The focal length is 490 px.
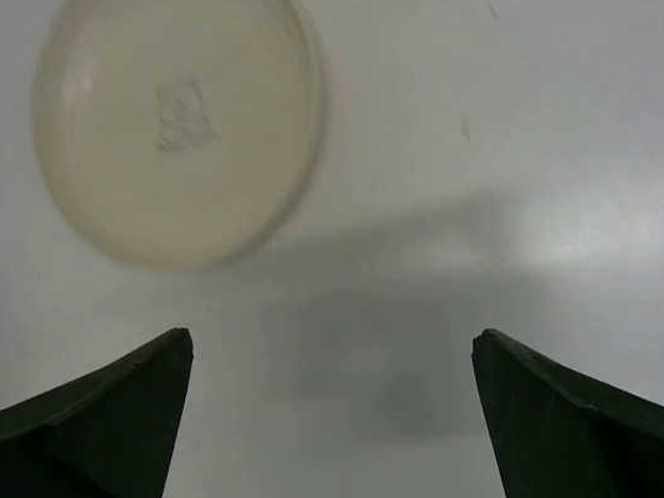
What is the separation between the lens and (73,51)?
0.326 m

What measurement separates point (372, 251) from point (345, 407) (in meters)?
0.093

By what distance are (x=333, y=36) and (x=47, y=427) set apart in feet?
0.859

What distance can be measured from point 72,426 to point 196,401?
24.7cm

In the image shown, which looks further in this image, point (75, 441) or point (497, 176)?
point (497, 176)

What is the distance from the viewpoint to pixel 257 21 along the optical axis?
293mm

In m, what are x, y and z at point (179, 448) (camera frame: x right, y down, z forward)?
(-0.101, 0.132, 0.317)

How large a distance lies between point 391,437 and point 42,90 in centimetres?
31.3

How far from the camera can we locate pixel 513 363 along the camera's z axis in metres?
0.114

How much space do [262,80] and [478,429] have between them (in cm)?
23.4

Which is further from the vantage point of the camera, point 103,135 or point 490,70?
point 103,135

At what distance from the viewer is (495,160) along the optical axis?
25.8 centimetres

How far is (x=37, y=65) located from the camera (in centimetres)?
32.0

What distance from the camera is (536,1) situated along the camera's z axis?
25.2 cm

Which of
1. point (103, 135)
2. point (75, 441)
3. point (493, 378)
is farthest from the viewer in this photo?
point (103, 135)

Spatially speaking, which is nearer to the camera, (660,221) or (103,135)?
(660,221)

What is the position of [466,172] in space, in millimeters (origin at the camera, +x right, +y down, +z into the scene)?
(72, -41, 263)

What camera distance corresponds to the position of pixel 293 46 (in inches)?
11.25

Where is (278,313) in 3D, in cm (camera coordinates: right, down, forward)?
(-3.2, 3.9, 29.6)

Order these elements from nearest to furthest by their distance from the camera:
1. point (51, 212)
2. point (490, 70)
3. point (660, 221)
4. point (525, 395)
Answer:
point (525, 395) < point (660, 221) < point (490, 70) < point (51, 212)

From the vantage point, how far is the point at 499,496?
25.5 cm

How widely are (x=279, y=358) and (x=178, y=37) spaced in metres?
0.210

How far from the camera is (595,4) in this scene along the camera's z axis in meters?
0.244
